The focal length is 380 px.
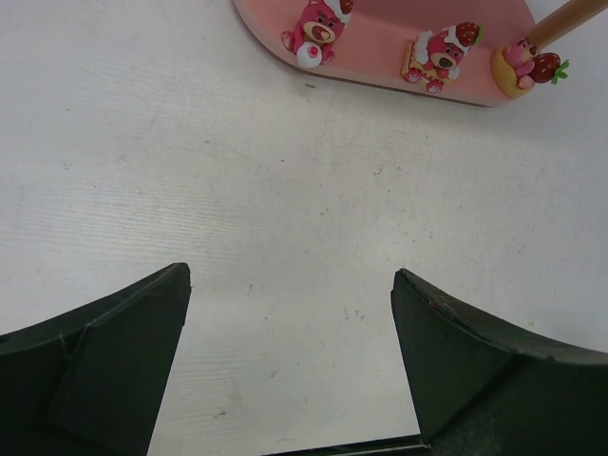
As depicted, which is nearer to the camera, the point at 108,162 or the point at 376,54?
the point at 108,162

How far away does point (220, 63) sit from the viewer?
34.6 cm

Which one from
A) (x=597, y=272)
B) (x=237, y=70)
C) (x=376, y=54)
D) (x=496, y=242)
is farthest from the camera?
(x=597, y=272)

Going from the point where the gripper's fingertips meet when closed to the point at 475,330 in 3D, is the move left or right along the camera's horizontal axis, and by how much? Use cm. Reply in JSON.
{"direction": "right", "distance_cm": 4.4}

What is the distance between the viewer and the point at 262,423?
0.317 m

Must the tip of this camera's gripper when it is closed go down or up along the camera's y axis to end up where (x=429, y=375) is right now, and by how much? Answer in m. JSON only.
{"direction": "down", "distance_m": 0.023}

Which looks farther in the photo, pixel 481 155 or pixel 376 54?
pixel 481 155

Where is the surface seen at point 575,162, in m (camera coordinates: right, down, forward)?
(0.377, -0.096, 0.510)

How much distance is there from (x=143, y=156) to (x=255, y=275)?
0.450 ft

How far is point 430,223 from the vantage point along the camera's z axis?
407 mm

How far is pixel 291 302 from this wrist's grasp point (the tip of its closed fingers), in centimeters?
19.6

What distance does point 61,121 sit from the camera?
29.1 cm

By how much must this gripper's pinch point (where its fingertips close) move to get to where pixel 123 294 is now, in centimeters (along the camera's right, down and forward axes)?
(-4.6, 0.1, -4.3)

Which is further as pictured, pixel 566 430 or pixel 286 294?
pixel 286 294

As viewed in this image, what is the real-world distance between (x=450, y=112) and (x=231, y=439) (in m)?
0.413

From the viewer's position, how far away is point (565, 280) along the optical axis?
0.472 m

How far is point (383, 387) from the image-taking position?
14.23 inches

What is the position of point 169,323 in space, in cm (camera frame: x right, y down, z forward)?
(-4.6, 3.1, 12.8)

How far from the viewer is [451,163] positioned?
0.430m

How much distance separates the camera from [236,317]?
1.050 feet

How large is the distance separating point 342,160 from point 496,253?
219mm

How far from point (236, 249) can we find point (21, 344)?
257mm

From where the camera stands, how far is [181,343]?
30.2 centimetres

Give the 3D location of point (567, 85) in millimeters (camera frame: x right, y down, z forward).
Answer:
(379, -210, 527)

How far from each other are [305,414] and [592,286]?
42.3 centimetres

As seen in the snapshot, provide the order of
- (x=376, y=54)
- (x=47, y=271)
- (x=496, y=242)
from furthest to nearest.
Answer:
(x=496, y=242) > (x=376, y=54) > (x=47, y=271)

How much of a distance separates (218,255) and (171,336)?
0.636 ft
